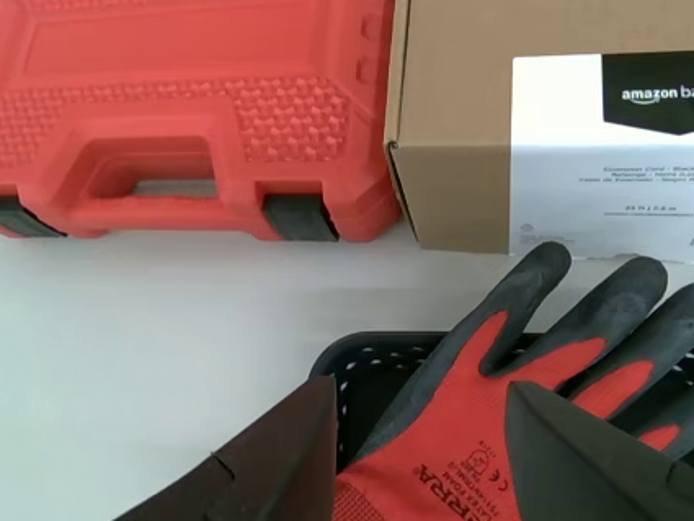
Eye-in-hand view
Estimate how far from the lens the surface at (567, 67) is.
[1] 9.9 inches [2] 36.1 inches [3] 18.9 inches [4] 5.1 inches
[1]

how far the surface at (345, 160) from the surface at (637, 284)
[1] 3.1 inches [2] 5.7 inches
[2]

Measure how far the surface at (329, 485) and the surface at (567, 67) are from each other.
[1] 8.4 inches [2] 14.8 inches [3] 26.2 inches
[1]

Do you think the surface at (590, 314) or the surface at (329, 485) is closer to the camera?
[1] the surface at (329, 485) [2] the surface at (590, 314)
[1]

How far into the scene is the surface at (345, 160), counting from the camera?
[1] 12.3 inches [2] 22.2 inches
[1]

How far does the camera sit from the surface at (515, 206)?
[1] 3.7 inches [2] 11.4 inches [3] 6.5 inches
[2]

